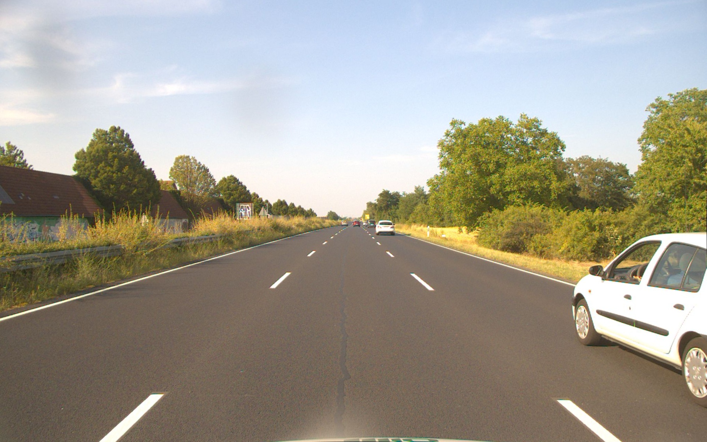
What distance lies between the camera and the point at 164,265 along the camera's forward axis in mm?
18719

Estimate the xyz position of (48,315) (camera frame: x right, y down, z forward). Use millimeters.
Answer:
(-4853, 1458, 9283)

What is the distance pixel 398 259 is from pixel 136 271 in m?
9.53

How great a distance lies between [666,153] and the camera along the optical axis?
92.1 feet

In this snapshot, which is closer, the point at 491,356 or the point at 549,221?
the point at 491,356

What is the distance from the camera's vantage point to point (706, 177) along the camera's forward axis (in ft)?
88.1

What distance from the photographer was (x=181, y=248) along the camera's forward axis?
68.7 ft

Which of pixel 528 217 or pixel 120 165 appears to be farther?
pixel 120 165

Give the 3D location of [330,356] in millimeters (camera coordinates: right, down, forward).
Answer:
(-326, 1473, 6611)

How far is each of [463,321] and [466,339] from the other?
4.36 ft

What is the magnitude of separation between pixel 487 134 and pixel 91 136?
143ft

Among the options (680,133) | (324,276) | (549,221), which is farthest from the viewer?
(549,221)

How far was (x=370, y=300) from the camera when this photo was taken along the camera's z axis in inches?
437

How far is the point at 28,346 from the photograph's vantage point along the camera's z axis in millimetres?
7020

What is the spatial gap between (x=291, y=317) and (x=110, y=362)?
3.45 meters

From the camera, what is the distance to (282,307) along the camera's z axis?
33.4 ft

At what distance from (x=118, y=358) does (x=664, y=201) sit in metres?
29.8

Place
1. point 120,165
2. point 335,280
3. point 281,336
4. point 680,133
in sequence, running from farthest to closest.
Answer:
point 120,165
point 680,133
point 335,280
point 281,336

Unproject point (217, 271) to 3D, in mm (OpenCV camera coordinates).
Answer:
(-4096, 1482, 17174)

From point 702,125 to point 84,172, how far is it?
183 feet

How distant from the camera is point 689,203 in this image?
28.6 metres

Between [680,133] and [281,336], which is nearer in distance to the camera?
[281,336]

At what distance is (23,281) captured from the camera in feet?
39.8
